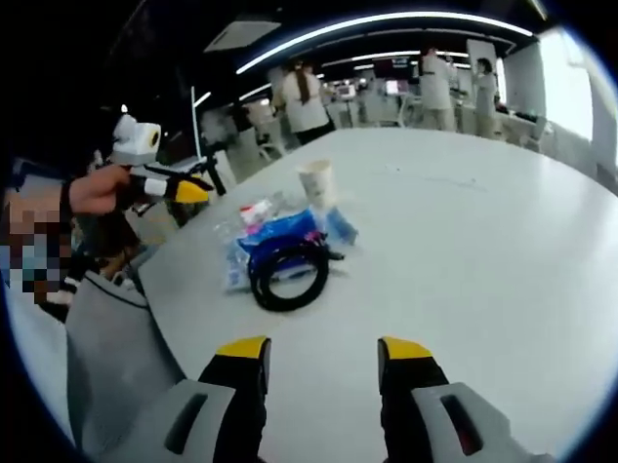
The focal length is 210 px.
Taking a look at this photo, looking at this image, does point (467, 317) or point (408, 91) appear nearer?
point (467, 317)

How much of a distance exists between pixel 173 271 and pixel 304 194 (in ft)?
1.150

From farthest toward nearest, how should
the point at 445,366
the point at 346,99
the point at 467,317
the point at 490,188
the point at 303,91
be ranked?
the point at 346,99
the point at 303,91
the point at 490,188
the point at 467,317
the point at 445,366

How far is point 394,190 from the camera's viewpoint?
1.305 ft

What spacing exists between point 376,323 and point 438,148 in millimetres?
642

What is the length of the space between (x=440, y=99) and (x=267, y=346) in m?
2.634

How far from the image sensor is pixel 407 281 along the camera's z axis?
225mm

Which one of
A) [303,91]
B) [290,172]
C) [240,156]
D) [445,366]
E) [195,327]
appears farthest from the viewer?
[240,156]

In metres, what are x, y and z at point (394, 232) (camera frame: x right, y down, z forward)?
(0.132, 0.001, 0.300)

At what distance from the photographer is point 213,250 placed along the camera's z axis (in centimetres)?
39.4

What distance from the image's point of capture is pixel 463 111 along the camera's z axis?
1841mm

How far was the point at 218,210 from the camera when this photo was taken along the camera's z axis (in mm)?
562

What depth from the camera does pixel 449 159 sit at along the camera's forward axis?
0.475 meters

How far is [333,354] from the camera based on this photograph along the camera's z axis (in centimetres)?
18.0

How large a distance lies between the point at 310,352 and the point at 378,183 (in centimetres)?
37.4

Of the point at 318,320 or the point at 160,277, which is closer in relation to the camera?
the point at 318,320

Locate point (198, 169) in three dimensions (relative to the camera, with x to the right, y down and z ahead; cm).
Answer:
(-33.0, -18.9, 53.5)

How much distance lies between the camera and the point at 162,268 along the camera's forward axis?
40.1 cm

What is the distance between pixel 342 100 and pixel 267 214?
3583 mm

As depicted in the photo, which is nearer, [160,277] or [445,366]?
[445,366]

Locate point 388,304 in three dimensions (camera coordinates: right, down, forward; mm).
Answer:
(88, 81, 208)

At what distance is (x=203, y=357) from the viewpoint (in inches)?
8.01

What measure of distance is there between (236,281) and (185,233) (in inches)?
13.49
